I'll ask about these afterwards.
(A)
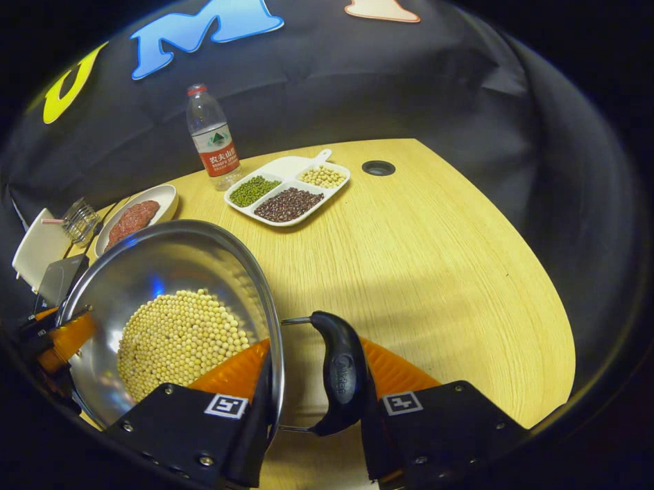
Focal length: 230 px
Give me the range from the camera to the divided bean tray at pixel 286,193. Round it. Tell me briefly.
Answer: Depth: 0.29 m.
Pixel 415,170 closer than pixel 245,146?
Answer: Yes.
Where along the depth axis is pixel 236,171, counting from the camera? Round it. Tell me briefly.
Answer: Depth: 0.34 m.
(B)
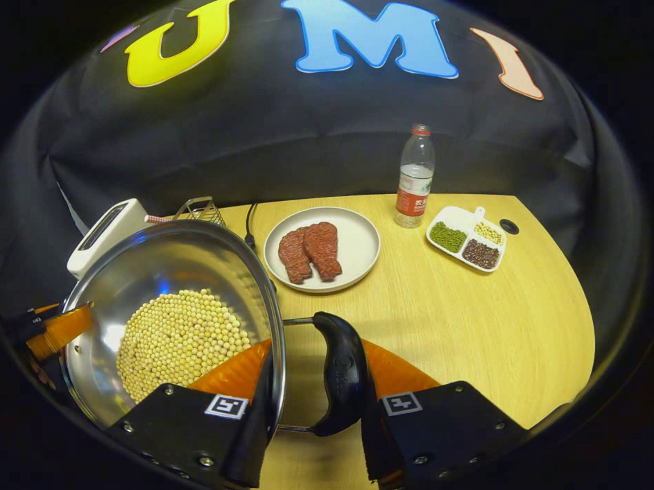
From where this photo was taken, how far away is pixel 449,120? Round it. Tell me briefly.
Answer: Somewhere near 0.36 m.
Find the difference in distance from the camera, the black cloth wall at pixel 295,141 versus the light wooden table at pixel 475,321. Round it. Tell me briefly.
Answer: by 0.17 m
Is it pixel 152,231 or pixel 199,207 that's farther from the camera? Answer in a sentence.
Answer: That would be pixel 199,207.
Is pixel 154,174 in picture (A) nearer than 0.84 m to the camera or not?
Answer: Yes.
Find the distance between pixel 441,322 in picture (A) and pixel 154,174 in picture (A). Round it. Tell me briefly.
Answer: ~0.65 m
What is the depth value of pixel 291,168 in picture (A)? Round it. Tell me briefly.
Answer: Depth: 0.33 m.
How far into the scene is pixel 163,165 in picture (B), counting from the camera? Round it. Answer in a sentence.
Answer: I'd estimate 0.42 m.
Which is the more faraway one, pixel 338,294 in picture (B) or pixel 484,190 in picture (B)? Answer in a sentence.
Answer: It's pixel 484,190 in picture (B).
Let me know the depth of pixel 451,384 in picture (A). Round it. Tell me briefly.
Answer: Looks like 0.06 m.
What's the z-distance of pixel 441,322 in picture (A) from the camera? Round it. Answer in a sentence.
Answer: It's about 0.15 m away.
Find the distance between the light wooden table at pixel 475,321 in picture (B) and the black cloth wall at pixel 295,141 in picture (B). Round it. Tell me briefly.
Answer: Around 0.51 m, point to point.
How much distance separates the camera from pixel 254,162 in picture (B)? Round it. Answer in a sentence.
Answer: It's 0.46 m away.
